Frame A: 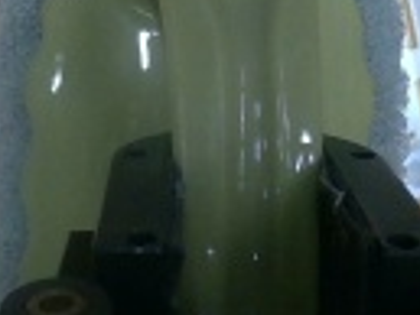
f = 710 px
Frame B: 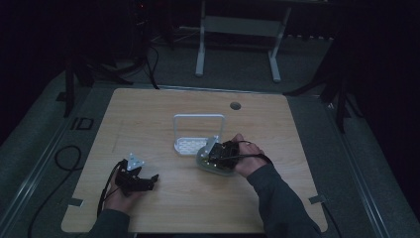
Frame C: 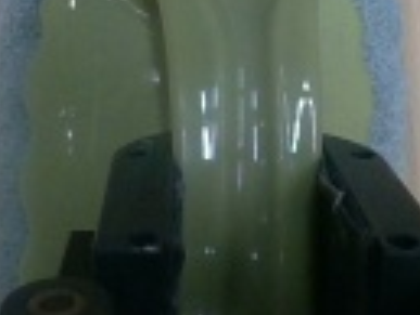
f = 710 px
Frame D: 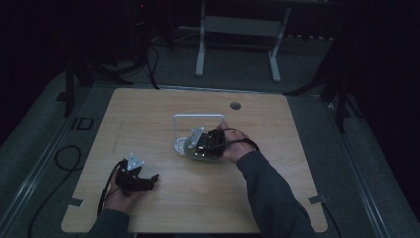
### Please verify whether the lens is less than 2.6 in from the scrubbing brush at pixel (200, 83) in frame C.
No

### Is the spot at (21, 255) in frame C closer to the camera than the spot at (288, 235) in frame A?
No

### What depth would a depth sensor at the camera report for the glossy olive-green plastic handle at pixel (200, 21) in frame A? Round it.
4 in

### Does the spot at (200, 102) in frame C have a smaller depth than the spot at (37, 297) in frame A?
No

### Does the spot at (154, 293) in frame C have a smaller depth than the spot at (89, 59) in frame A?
Yes

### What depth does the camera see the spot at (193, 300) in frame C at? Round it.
4 in

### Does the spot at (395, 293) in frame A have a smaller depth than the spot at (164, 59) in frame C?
Yes

